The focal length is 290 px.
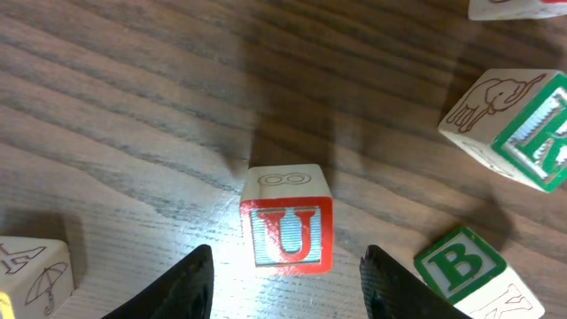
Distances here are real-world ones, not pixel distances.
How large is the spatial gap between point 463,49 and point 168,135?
118 millimetres

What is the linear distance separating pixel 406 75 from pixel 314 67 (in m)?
0.035

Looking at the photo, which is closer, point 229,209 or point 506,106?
point 506,106

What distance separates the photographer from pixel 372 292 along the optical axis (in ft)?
0.262

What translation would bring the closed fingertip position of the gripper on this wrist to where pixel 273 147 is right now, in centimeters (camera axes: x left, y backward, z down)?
(0.4, -2.2, -3.9)

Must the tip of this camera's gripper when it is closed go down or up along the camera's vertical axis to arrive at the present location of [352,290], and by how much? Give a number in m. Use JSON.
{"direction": "down", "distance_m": 0.030}

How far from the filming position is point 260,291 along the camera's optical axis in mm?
140

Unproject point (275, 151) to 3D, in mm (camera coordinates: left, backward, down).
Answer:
(4, -117, -4)

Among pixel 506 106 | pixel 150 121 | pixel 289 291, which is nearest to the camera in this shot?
pixel 506 106

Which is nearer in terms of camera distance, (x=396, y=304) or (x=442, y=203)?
(x=396, y=304)

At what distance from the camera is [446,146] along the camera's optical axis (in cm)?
11.9

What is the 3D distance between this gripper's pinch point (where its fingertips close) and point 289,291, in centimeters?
5.5

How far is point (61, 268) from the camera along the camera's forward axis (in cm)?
12.5

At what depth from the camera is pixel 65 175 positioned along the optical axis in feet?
0.388

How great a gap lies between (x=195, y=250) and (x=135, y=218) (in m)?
0.055

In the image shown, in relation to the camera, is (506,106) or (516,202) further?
(516,202)

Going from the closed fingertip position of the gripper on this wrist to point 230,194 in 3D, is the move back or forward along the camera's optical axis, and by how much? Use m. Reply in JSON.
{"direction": "forward", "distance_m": 0.028}

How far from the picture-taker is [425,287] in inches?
2.63

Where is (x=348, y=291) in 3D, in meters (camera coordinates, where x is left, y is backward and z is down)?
(-0.031, -0.141, 0.065)

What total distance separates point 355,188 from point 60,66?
123 mm

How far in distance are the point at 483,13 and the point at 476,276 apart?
0.095 meters

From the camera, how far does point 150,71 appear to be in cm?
10.6

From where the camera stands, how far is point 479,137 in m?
0.092

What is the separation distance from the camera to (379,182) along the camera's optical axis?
0.123 m

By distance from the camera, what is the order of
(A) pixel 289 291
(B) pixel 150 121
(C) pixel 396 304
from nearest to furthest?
(C) pixel 396 304 < (B) pixel 150 121 < (A) pixel 289 291

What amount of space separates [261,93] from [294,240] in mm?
55

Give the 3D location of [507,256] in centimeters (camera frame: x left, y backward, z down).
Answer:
(-10.7, -13.7, 4.7)
